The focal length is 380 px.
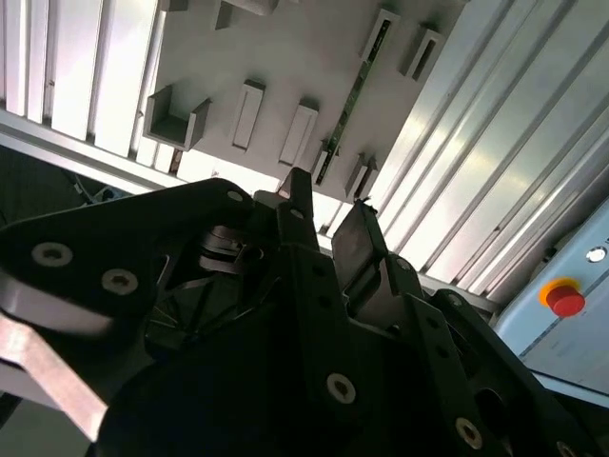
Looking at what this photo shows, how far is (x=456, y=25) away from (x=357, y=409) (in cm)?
31.1

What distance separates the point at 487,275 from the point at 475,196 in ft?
0.326

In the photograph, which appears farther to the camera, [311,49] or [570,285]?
[570,285]

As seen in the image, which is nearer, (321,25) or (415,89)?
(321,25)

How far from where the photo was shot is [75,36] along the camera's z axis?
0.302 metres

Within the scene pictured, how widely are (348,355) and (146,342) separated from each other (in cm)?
3.8

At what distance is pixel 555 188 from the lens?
13.84 inches

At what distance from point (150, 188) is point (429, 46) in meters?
0.280

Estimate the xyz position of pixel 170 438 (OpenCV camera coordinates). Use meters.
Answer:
(-0.019, 0.030, 0.053)

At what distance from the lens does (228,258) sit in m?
0.107

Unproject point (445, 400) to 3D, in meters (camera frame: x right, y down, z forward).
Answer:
(0.027, 0.033, 0.070)

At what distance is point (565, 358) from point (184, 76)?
19.28 inches

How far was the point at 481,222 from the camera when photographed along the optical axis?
0.375 meters

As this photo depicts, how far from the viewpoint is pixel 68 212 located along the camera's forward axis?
0.250 feet

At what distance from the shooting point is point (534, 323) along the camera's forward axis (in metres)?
0.387

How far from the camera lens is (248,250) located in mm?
108

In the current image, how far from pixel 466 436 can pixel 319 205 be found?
1.035 ft

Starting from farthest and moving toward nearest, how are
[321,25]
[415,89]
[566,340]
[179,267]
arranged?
[566,340]
[415,89]
[321,25]
[179,267]

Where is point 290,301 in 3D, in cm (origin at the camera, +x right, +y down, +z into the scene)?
(-0.3, 1.6, 8.0)

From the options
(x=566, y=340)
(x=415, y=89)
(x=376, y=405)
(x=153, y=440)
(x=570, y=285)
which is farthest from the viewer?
(x=566, y=340)

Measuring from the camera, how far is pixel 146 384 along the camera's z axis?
2.27 inches

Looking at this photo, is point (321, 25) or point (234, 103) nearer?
point (321, 25)

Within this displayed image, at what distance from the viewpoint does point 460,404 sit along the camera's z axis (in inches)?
2.82
